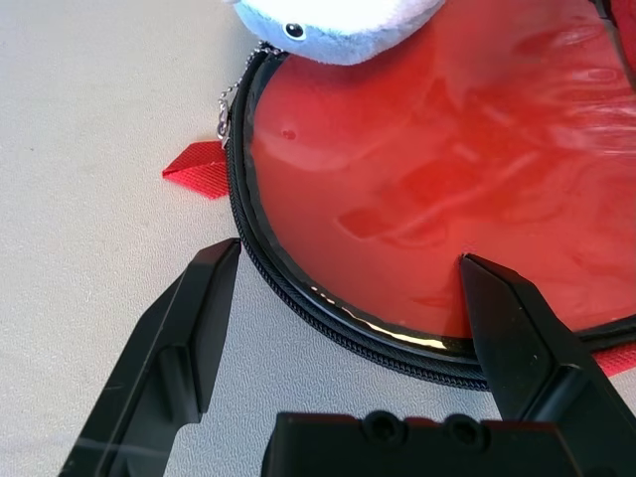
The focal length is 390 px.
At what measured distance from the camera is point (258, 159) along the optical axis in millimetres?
152

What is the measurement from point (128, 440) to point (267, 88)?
13.7 centimetres

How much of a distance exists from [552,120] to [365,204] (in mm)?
90

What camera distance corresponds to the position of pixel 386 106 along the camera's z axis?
16.3 centimetres

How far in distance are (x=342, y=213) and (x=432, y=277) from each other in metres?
0.040

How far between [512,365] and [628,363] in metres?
0.054

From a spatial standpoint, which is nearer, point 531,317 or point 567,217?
point 531,317

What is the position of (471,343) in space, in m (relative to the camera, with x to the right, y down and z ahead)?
(0.048, 0.032, 0.122)

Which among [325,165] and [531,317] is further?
[325,165]

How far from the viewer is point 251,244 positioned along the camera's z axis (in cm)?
13.8

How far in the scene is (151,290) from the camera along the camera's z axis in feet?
0.537

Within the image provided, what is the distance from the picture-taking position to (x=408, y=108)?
6.42 inches

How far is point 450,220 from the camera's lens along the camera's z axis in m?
0.143

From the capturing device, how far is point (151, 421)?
72mm

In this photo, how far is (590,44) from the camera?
0.179 meters

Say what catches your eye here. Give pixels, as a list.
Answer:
- small chain (223, 119)

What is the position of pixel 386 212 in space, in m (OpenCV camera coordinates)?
(0.026, -0.011, 0.145)

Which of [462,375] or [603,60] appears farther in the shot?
[603,60]
